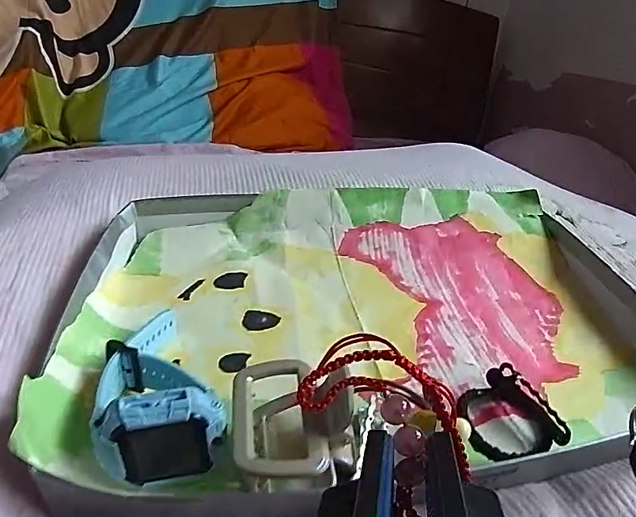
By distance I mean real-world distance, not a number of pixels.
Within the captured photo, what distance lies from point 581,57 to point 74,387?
1.531 metres

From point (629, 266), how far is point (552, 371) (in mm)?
184

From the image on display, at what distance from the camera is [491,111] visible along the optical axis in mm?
1690

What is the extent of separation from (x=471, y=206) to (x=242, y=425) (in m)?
0.280

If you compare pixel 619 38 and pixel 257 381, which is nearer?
pixel 257 381

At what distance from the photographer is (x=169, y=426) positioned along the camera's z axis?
0.549 ft

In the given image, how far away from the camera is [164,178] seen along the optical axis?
0.406 meters

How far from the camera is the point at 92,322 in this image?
0.825 ft

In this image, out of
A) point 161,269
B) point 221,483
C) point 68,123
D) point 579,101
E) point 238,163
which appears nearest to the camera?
point 221,483

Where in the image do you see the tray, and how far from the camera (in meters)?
[621,326], 0.291 meters

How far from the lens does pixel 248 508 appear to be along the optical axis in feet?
0.511

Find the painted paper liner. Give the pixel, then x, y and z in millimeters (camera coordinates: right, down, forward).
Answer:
(478, 279), at (116, 14, 339)

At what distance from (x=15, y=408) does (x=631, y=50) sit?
145.0 cm

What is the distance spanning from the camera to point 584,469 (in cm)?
18.7

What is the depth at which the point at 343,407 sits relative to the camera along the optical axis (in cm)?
18.1

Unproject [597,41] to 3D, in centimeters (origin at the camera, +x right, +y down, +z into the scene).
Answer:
(78.3, -68.1, 117.2)

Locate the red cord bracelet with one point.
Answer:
(336,374)

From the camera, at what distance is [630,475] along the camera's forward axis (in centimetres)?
18.0

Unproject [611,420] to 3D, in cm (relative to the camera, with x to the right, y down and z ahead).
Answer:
(15.9, 8.7, 22.1)

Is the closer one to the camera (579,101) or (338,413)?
(338,413)
